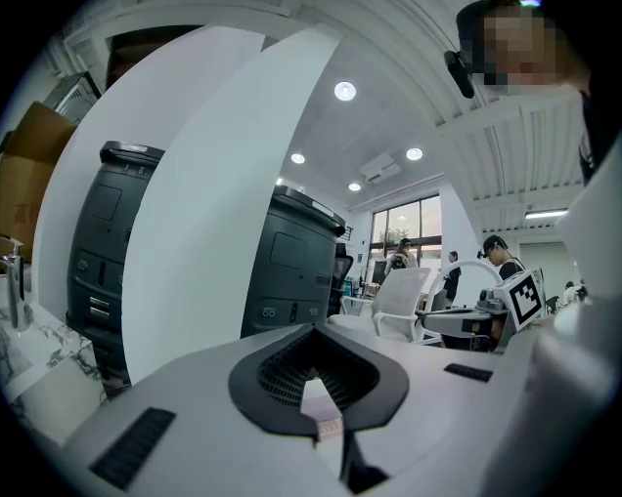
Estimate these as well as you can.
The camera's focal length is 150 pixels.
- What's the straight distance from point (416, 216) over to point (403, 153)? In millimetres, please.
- Approximately 2335 millimetres
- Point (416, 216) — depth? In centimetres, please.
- Approximately 486.3 centimetres
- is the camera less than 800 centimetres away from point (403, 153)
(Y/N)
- Y
